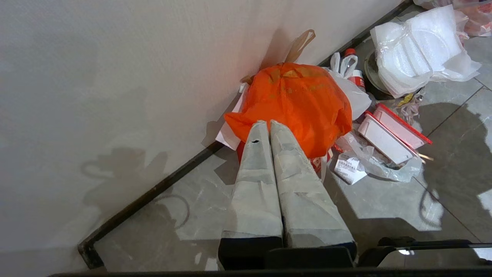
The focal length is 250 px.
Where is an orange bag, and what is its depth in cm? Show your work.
Location: (294, 95)
Opposite edges: (262, 69), (330, 146)
Size in pixels = sqrt((330 - 262)^2 + (146 - 69)^2) = 103 px
Actual size: about 19.8 cm
Depth = focal length * actual size / size in pixels = 250 * 19.8 / 103 = 48.1 cm
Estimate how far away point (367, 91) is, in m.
0.777
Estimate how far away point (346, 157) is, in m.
0.697
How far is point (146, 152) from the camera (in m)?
0.504
